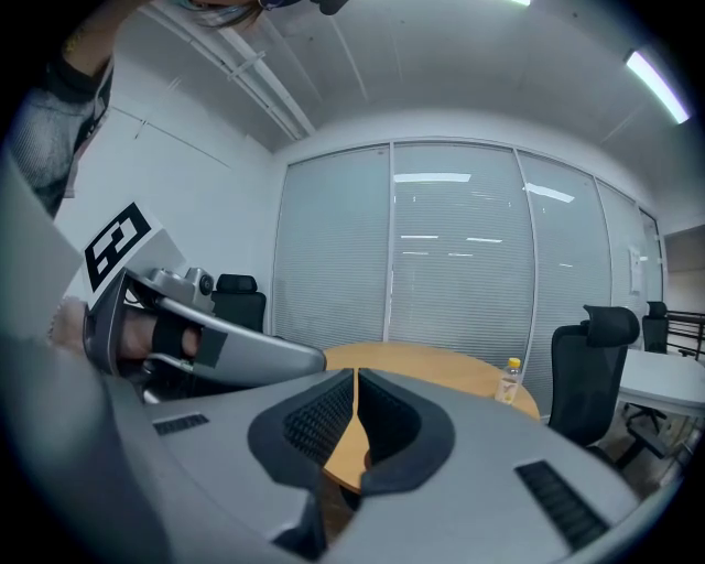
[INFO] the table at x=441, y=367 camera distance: 71 centimetres
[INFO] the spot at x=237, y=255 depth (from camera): 132 centimetres
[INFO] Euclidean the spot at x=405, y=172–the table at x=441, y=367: 135 centimetres
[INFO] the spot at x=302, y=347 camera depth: 9 centimetres
